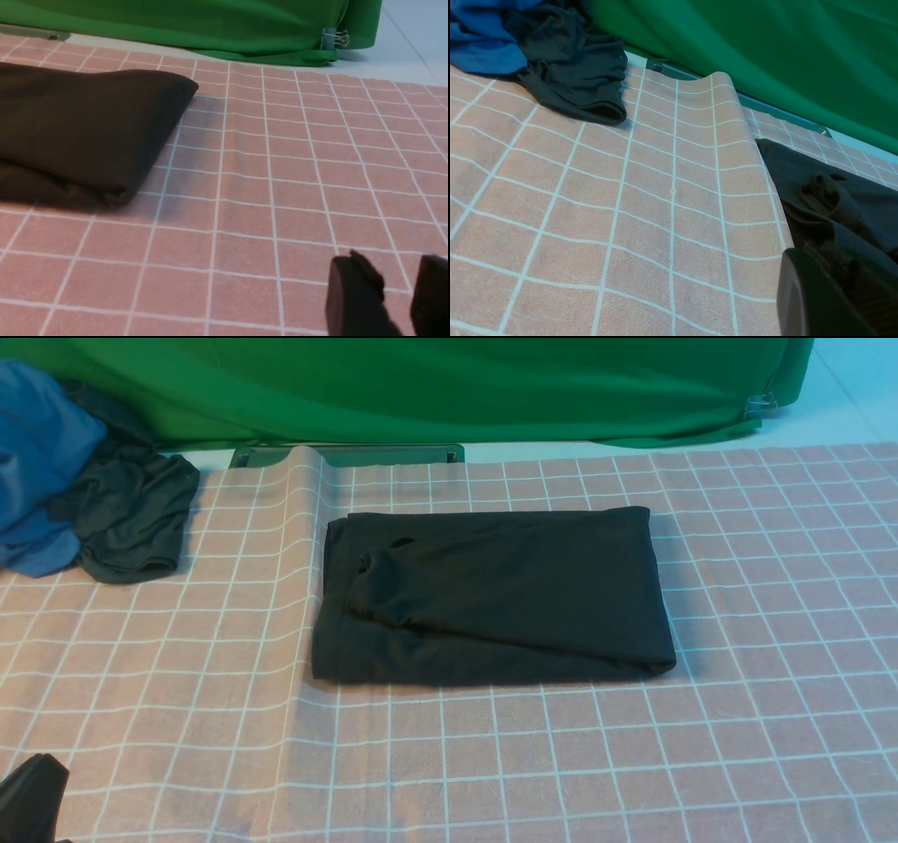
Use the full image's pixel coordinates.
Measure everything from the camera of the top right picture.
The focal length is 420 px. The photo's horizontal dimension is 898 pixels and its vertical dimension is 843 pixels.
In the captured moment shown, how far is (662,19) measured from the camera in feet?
1.913

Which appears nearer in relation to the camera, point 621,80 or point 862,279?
point 862,279

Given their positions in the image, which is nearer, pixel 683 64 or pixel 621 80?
pixel 621 80

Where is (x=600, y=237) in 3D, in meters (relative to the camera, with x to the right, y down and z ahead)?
(-0.052, 0.050, 0.296)

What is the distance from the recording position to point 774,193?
0.408 m

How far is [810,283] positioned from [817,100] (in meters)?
0.611

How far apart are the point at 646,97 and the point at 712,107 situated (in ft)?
0.278

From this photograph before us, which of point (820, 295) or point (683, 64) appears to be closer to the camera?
point (820, 295)

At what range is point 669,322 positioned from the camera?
26.1cm

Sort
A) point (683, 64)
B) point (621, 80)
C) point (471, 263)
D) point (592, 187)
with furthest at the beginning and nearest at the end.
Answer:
1. point (683, 64)
2. point (621, 80)
3. point (592, 187)
4. point (471, 263)

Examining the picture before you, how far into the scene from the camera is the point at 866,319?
0.292 feet

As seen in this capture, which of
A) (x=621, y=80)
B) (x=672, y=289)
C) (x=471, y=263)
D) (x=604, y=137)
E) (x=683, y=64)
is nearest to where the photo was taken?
(x=471, y=263)

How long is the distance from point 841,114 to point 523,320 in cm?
59.1

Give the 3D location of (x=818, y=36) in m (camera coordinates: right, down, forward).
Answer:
(0.205, -0.186, 0.613)

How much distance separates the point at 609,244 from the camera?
293mm

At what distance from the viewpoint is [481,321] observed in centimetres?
21.7

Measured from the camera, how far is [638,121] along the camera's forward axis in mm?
457

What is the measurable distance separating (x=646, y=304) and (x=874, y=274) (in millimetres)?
186

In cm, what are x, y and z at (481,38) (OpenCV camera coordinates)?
(-18.6, -12.5, 40.5)

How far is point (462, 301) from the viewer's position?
0.222m

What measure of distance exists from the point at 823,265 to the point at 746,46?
553mm

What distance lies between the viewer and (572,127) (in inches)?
15.56

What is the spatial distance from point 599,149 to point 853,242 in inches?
9.06
